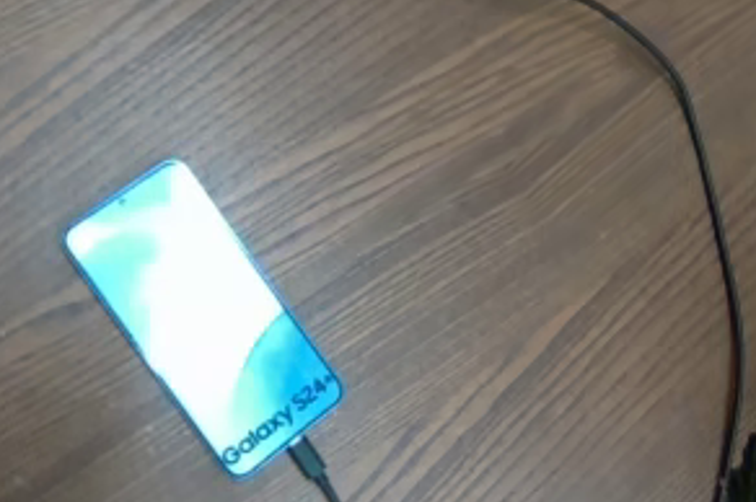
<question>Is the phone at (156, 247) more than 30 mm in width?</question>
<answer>yes</answer>
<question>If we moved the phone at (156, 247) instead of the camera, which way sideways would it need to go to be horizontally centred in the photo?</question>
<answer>right</answer>
